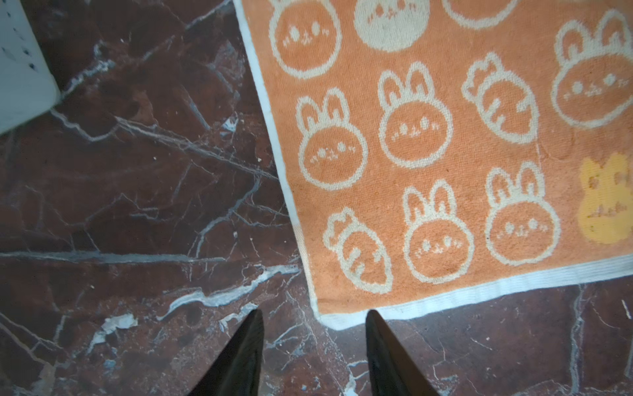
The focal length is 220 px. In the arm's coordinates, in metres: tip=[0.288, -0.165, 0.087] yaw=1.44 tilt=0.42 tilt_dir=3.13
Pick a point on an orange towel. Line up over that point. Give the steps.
Orange towel: pixel (449, 114)
Going straight down, the gripper lands at: (318, 264)
Error right in the picture ≈ 0.093 m
Error up in the picture ≈ 0.101 m
Picture right, in the arm's axes = (cos(yaw), sin(yaw)) = (cos(1.44), sin(1.44)) = (0.130, 0.991)
Picture up, in the arm's axes = (-sin(yaw), cos(yaw)) = (-0.991, 0.130)
Move = error right × picture right + error up × picture up = 0.093 × (0.130, 0.991) + 0.101 × (-0.991, 0.130) = (-0.088, 0.105) m
Target = tip + move = (0.288, -0.165) + (-0.088, 0.105) = (0.200, -0.060) m
Length of the move = √((-0.088)² + 0.105²) = 0.137 m
Lined up before moving (within 0.02 m)? 0.137 ≥ 0.02, so no
